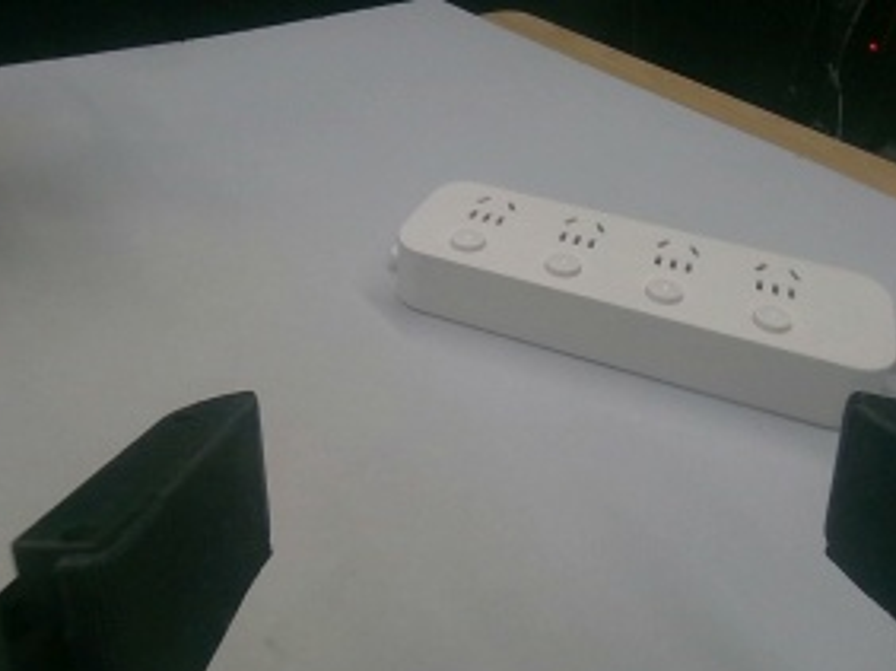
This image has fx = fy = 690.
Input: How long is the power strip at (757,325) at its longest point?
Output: ~19.8 centimeters
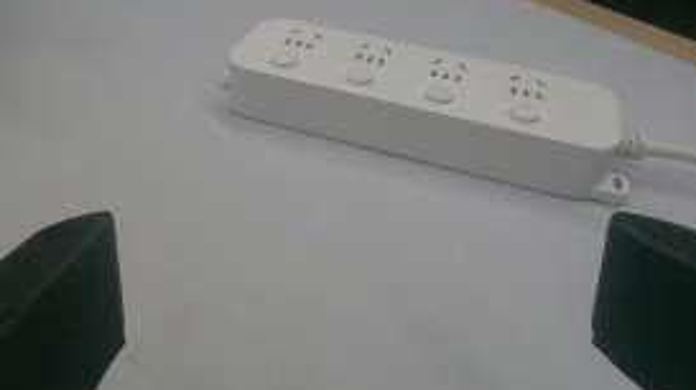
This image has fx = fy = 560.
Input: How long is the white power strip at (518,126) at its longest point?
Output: ~19.1 centimeters
